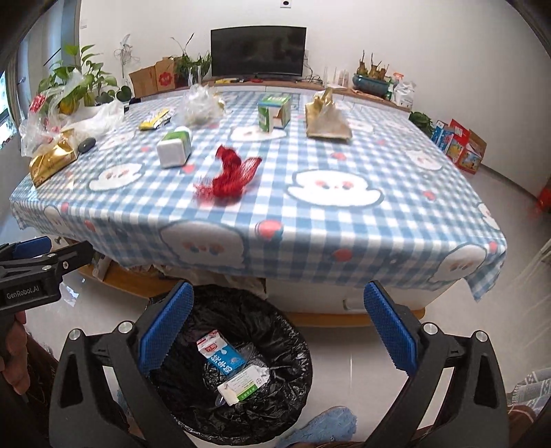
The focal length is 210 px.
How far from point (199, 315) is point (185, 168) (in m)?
0.279

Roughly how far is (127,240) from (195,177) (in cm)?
12.9

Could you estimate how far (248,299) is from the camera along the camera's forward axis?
0.352 m

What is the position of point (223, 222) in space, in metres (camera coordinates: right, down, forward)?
(-0.057, -0.002, 0.205)

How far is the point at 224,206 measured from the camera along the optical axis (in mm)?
221

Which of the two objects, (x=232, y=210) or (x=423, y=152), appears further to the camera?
(x=423, y=152)

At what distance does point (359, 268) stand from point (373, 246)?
0.120 feet

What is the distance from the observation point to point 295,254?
216 millimetres

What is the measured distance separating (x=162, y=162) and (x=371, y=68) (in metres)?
1.692

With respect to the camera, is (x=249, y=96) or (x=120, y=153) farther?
(x=249, y=96)

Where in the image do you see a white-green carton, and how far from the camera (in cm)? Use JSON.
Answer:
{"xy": [242, 383], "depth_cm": 39.2}

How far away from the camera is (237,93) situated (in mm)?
593

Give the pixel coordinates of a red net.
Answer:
(230,177)

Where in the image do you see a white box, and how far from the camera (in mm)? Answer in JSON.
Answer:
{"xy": [173, 146], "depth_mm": 247}

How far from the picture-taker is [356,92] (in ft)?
4.310

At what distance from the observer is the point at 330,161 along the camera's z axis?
29.9cm

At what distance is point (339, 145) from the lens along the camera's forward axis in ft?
1.126

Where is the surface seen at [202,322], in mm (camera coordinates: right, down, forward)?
(-166, 206, 394)

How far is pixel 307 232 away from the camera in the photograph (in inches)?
8.00

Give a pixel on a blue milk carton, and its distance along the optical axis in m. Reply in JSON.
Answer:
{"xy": [222, 356], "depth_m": 0.413}

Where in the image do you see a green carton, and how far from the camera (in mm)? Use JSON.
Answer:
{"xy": [273, 112], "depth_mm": 348}

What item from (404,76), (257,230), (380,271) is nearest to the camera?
(257,230)

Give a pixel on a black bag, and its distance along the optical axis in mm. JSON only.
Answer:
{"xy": [275, 320], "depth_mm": 335}
